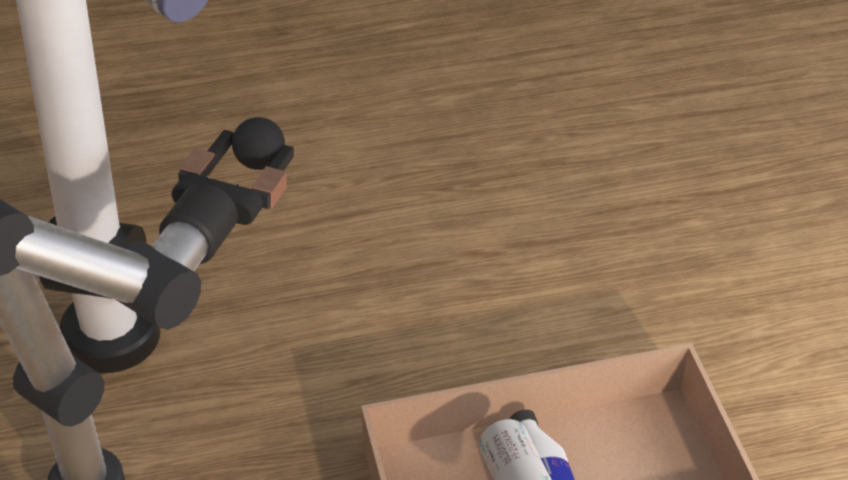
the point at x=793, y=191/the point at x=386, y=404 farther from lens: The point at x=793, y=191.
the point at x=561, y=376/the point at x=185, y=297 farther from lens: The point at x=561, y=376.
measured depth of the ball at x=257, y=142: 5 feet.
